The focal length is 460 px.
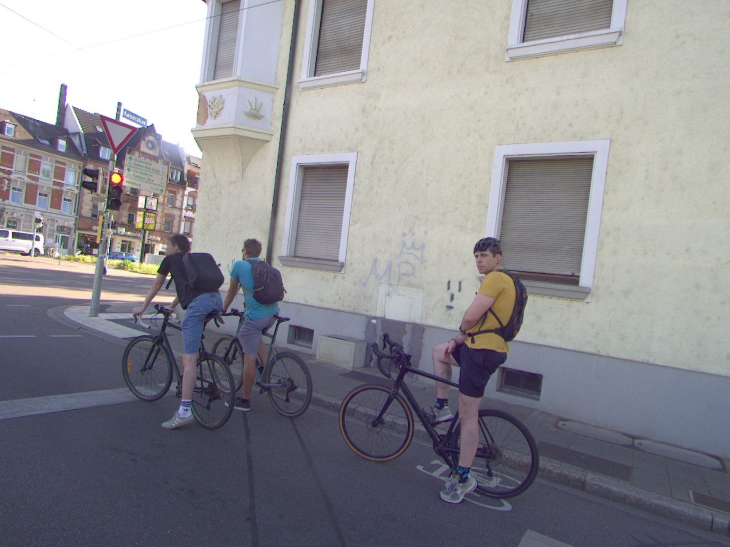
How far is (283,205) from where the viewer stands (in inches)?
356

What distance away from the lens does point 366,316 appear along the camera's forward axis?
305 inches

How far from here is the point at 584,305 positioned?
6.05 m

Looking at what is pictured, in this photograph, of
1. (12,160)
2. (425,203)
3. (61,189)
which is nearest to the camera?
(425,203)

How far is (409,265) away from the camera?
7.49 metres

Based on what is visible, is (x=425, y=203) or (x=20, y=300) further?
(x=20, y=300)

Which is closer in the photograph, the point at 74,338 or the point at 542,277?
the point at 542,277

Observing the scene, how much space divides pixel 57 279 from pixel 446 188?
1830 cm

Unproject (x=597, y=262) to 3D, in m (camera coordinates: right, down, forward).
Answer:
(3.08, -0.14, 6.01)

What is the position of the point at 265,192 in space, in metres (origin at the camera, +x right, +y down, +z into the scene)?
(-2.00, -1.58, 9.32)

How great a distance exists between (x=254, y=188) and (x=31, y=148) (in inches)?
2126

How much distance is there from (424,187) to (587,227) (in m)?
2.51

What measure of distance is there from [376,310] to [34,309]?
824 cm

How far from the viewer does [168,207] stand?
6508cm

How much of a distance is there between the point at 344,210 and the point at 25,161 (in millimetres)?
56938

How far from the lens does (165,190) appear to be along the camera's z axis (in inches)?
438

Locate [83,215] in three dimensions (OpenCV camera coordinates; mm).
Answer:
(-33938, -6681, 55738)

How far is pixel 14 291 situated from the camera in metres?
13.3

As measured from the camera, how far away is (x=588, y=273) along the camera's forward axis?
6.05 meters

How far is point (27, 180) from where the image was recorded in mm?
50475

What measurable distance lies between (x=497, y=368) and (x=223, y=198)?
26.4 ft

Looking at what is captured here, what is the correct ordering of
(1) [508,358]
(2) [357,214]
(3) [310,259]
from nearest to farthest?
(1) [508,358] → (2) [357,214] → (3) [310,259]
